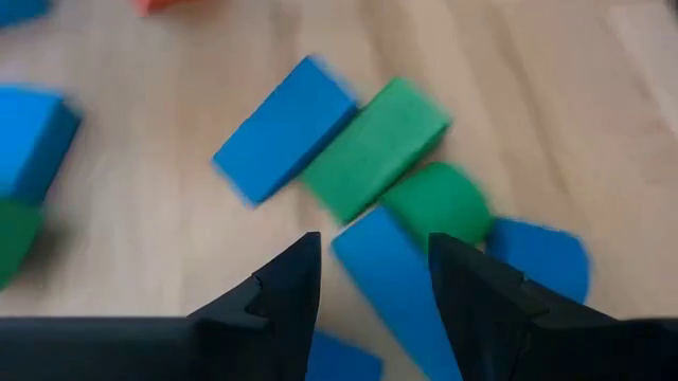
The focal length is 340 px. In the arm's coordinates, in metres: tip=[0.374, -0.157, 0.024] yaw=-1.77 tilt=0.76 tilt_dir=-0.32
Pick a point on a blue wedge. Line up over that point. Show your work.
Blue wedge: at (398, 280)
Spot straight below the gripper: (366, 262)
Error right in the picture ~ 0.010 m
Error up in the picture ~ -0.006 m
Picture right, in the arm's axes = (cos(yaw), sin(yaw)) = (cos(-1.77), sin(-1.77)) = (-0.198, -0.980)
Picture up, in the arm's axes = (-sin(yaw), cos(yaw)) = (0.980, -0.198)
Move = error right * picture right + error up * picture up = 0.010 * (-0.198, -0.980) + (-0.006) * (0.980, -0.198) = (-0.008, -0.009) m
Goal = tip + move = (0.374, -0.157) + (-0.008, -0.009) = (0.366, -0.166) m
Length of the move = sqrt((-0.008)**2 + (-0.009)**2) = 0.012 m
Lined up before moving (within 0.02 m)? 0.012 < 0.02, so yes
